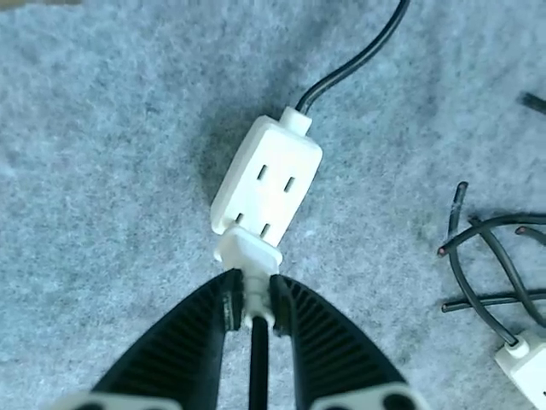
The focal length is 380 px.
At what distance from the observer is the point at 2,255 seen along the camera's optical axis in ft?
0.503

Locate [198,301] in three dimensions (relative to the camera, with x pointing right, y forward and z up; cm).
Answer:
(-2.3, 10.4, -2.6)

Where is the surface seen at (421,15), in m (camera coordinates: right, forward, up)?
(0.050, 0.138, 0.068)

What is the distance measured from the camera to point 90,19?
0.126 metres

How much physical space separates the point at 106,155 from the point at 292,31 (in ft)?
0.268

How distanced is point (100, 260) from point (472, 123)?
0.162 meters

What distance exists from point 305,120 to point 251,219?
0.135ft

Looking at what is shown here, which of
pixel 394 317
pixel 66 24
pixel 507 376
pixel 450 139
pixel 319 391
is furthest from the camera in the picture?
pixel 507 376

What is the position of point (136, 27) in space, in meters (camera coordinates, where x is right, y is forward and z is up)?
(-0.049, 0.129, 0.059)

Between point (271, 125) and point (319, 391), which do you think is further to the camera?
point (271, 125)

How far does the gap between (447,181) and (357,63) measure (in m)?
0.067

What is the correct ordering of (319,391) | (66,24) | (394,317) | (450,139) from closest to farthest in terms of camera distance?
1. (319,391)
2. (66,24)
3. (450,139)
4. (394,317)

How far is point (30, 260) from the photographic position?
0.511 feet

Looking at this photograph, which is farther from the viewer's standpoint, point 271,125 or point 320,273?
point 320,273

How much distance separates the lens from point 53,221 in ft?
0.495

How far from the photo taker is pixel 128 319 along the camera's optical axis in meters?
0.172

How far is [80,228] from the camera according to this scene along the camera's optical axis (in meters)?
0.154

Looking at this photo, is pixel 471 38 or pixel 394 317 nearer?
pixel 471 38

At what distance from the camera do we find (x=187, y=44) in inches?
5.24

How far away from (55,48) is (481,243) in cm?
18.9

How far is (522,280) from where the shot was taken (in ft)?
0.630

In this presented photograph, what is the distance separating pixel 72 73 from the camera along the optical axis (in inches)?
5.18

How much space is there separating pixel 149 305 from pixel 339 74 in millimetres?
125
